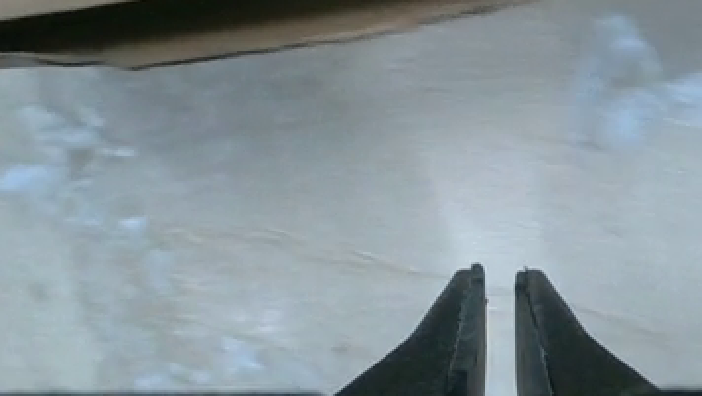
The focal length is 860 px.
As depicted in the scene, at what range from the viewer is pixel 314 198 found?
0.650 feet

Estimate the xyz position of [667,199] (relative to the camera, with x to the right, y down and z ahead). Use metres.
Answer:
(0.071, 0.001, 0.186)

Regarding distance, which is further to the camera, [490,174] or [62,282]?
[62,282]

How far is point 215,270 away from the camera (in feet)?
0.68

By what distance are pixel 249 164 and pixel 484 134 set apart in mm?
53

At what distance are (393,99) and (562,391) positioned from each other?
0.366 feet

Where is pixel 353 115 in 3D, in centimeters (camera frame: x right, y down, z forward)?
(0.1, -1.8, 19.2)

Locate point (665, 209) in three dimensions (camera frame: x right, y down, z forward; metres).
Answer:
(0.071, 0.003, 0.187)

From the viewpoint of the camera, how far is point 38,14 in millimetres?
137

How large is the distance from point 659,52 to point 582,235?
45 mm

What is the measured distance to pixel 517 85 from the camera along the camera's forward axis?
0.607 ft

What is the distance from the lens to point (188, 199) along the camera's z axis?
202mm

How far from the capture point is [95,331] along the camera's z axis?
214 mm

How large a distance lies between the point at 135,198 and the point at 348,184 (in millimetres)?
48

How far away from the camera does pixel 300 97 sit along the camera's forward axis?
0.632ft

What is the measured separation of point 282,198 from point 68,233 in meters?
0.05

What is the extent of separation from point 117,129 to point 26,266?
3.9cm

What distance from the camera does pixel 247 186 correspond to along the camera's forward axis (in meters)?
0.20

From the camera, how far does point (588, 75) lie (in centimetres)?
18.2

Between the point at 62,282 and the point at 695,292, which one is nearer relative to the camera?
the point at 695,292
